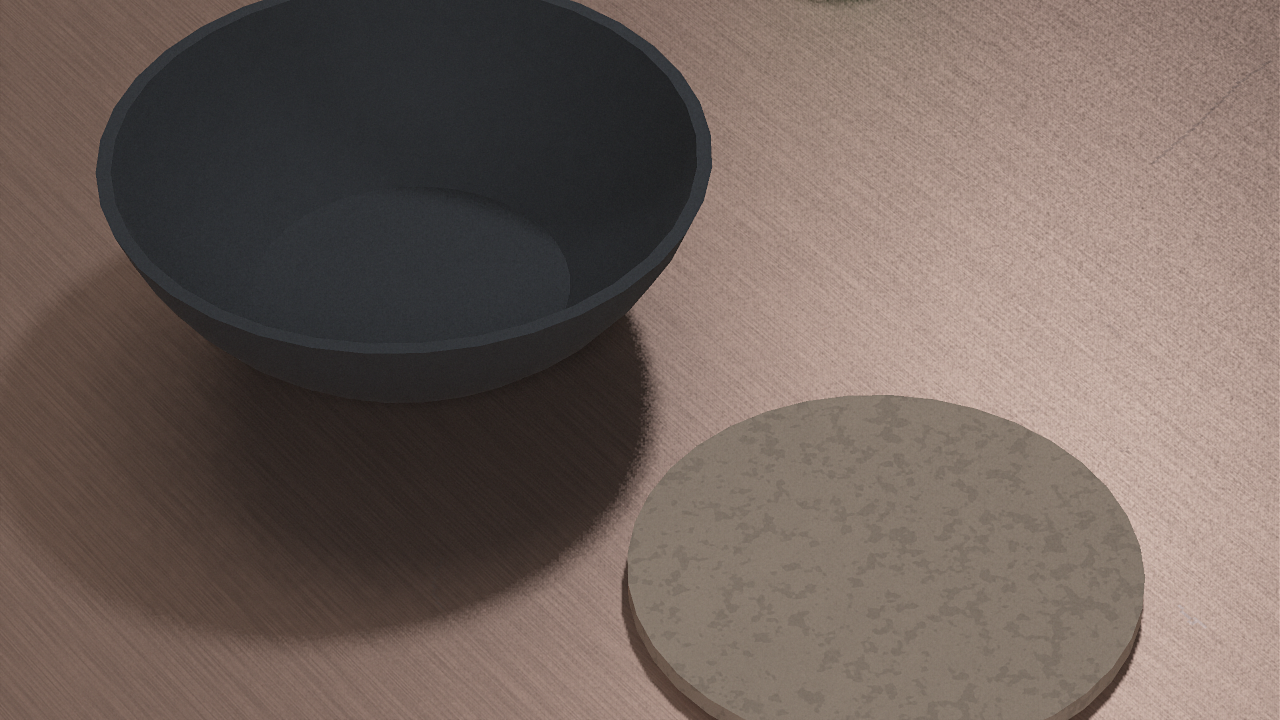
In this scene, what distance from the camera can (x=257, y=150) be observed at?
0.866m

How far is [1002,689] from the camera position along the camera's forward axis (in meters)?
0.762

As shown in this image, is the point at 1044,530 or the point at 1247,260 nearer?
the point at 1044,530

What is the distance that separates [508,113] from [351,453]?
0.312 feet

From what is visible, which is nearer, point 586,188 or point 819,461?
point 819,461

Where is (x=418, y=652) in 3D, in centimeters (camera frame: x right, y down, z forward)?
(-4.2, 5.5, 77.5)

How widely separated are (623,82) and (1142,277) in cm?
11.5

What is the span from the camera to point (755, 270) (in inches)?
33.85

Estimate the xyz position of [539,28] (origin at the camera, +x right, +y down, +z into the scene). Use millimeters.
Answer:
(-21, -70, 869)

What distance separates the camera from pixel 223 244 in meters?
0.851

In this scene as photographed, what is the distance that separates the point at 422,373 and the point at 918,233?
0.433 feet

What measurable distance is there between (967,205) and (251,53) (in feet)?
0.507

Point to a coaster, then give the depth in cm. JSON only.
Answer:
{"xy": [885, 568], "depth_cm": 78.6}

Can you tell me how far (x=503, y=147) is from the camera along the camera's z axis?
34.37 inches

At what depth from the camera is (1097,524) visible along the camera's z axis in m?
0.795

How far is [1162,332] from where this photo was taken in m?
0.845

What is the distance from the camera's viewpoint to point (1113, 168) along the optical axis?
0.886 meters
